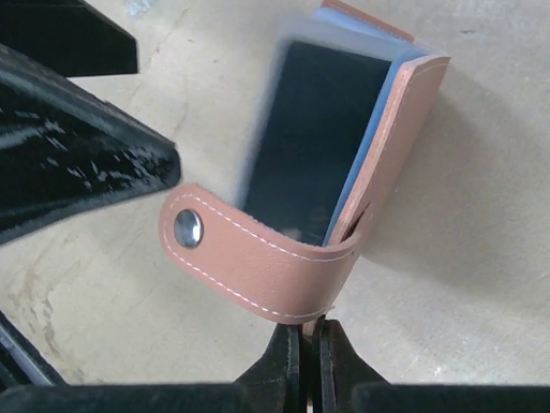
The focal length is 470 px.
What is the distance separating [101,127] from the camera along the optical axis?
11.6cm

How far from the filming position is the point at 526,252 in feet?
0.624

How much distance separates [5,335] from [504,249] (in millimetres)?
360

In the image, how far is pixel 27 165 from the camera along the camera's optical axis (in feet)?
0.377

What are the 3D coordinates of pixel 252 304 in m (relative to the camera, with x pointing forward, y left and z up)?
(0.111, 0.005, -0.023)

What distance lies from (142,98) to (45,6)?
0.119 m

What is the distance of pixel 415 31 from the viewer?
0.697 ft

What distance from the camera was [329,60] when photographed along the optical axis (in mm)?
202

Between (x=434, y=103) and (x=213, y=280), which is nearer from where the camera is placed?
(x=213, y=280)

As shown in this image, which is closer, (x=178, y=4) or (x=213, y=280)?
(x=213, y=280)

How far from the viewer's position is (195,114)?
0.275 metres

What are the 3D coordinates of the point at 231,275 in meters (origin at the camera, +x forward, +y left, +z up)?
(0.113, 0.010, -0.017)

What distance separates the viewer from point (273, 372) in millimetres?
92

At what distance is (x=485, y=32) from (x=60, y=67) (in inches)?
6.88

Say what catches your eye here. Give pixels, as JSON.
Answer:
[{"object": "reddish-brown leather bifold card holder", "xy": [394, 123]}]

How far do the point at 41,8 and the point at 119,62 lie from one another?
3.1cm

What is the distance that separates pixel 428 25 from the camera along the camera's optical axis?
20.9 cm

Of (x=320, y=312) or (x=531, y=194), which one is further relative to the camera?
(x=531, y=194)
